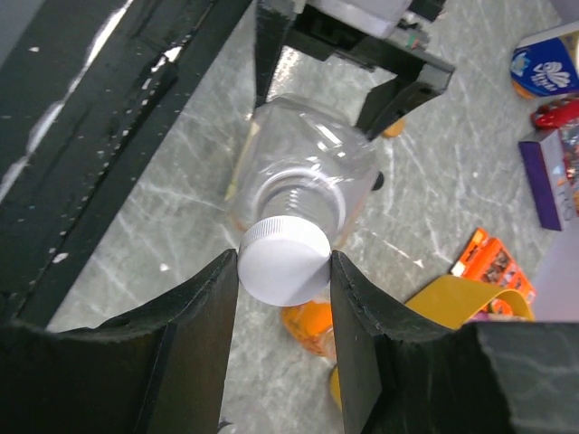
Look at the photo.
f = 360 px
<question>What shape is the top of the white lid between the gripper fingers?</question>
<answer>Round, like a disc</answer>
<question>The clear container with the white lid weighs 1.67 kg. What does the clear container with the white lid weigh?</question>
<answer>1.67 kg</answer>
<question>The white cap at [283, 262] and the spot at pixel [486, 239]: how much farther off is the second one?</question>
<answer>Approximately 0.467m</answer>
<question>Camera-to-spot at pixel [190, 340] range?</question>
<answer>Approximately 0.063m</answer>
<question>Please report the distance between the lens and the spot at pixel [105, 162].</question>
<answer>Approximately 0.371m</answer>
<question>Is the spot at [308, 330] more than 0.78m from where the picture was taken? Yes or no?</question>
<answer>No</answer>
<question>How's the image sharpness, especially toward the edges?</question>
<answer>It's soft overall, with blurry, smeared detail toward the edges.</answer>
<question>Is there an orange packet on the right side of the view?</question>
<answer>Yes, there's an orange packet lying on the right side.</answer>
